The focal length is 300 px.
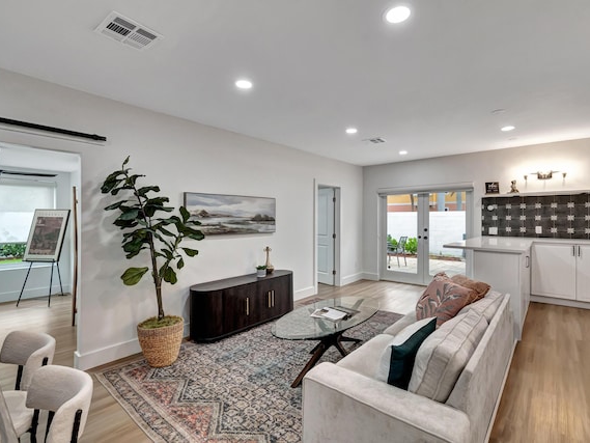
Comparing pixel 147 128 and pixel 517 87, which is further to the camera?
pixel 147 128

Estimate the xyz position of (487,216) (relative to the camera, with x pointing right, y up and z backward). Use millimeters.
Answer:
(3502, 93, -5300)

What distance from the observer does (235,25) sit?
1.90 metres

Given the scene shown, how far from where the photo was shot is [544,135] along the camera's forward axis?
14.0 ft

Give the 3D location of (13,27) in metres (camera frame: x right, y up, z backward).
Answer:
(-1.80, 1.24, -1.97)

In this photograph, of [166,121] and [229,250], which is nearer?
[166,121]

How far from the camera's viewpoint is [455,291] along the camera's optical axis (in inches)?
89.9

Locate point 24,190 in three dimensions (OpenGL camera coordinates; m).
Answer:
(-4.91, 0.56, -5.58)

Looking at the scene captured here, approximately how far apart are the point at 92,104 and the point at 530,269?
6200 mm

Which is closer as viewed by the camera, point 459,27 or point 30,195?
point 459,27

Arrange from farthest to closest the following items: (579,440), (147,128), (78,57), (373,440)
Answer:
(147,128) > (78,57) > (579,440) > (373,440)

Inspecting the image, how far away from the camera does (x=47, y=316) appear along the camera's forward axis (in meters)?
4.44

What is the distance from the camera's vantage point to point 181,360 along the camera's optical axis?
3028mm

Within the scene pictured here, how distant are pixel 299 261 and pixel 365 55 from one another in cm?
362

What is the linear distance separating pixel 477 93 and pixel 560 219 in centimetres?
338

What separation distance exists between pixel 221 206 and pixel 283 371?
2215 millimetres

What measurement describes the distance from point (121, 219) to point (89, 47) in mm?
1434

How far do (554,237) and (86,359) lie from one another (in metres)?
6.62

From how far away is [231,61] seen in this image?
2341 millimetres

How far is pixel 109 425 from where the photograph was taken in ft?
6.95

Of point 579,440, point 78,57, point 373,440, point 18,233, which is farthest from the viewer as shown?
point 18,233

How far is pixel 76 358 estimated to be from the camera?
2.91 metres

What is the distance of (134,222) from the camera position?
2.99m
